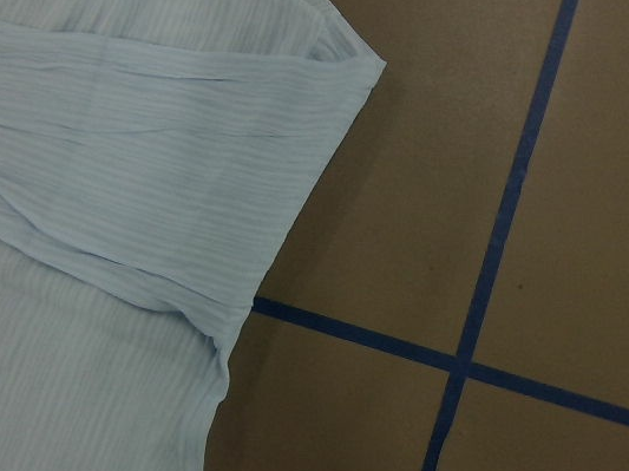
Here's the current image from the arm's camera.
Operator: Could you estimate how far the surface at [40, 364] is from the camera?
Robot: The photo places the surface at [40, 364] at a depth of 33.1 cm.
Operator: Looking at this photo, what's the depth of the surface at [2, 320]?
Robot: The estimated depth of the surface at [2, 320] from the camera is 33.3 cm.
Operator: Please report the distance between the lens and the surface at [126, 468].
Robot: Measured from the camera, the surface at [126, 468] is 32.6 cm away.
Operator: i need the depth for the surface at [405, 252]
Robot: The z-distance from the camera to the surface at [405, 252] is 33.0 cm.
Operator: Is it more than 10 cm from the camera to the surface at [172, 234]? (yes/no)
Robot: yes
